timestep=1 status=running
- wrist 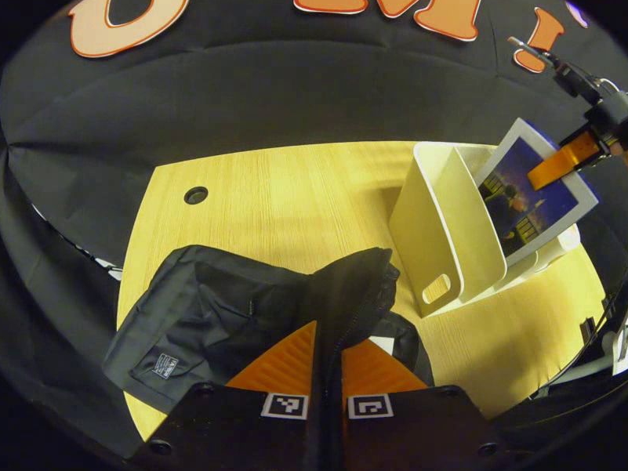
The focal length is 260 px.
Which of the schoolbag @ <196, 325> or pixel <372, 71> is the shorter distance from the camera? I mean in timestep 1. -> The schoolbag @ <196, 325> is in front.
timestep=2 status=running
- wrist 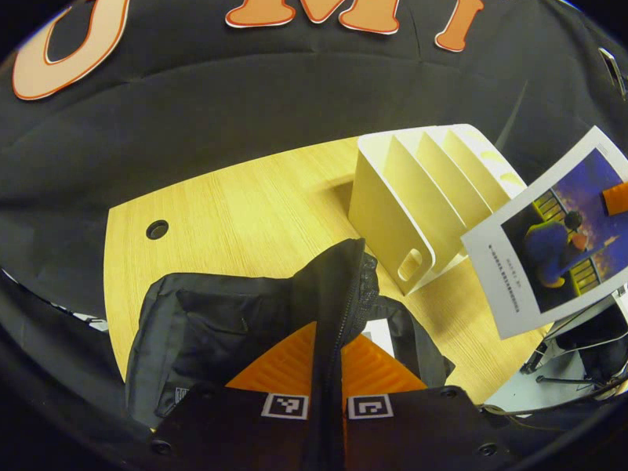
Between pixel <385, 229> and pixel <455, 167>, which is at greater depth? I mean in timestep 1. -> Pixel <385, 229>.
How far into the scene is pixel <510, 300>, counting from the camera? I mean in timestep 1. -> 38.4 cm, roughly.
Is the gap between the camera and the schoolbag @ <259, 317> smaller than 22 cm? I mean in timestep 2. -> No.
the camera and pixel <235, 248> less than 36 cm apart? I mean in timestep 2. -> No.
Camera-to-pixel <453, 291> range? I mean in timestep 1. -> It's 28.1 cm away.
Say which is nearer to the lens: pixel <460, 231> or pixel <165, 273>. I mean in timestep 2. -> Should be pixel <460, 231>.
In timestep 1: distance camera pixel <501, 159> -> Somewhere near 27.9 cm.
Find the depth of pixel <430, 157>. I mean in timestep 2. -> 44.7 cm, roughly.
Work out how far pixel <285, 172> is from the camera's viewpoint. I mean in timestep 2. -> 60.5 cm, roughly.
